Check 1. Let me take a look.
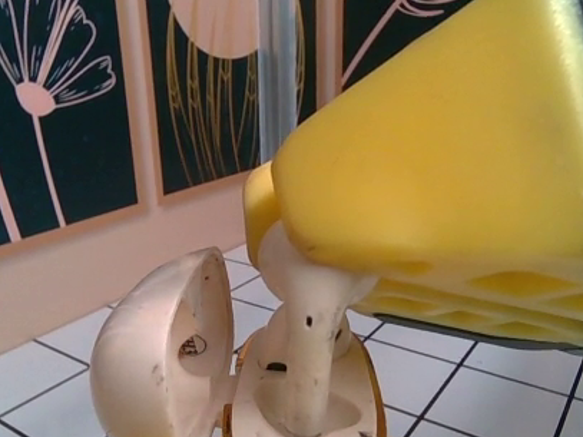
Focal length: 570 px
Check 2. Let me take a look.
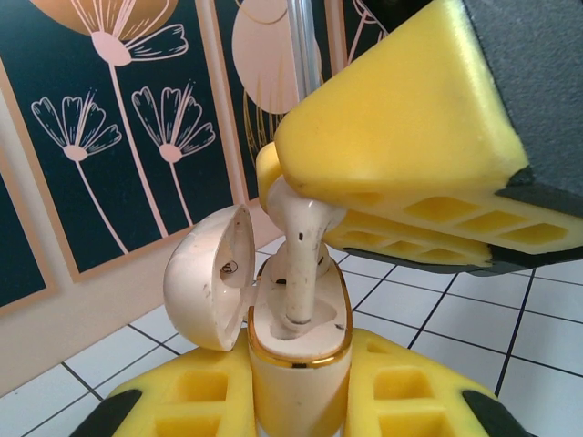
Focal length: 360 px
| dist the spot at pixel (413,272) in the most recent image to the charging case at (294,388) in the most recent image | 58.4 cm |
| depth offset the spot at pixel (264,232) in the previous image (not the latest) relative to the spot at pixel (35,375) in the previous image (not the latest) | -44.5 cm |
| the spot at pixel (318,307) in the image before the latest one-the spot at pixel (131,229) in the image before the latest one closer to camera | the spot at pixel (318,307) in the image before the latest one |
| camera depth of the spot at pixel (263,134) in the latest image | 77.7 cm |
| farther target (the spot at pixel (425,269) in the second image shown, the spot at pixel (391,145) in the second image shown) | the spot at pixel (425,269) in the second image shown |
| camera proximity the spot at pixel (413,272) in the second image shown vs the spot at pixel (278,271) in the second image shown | the spot at pixel (278,271) in the second image shown |
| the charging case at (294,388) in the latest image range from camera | 6.8 cm |
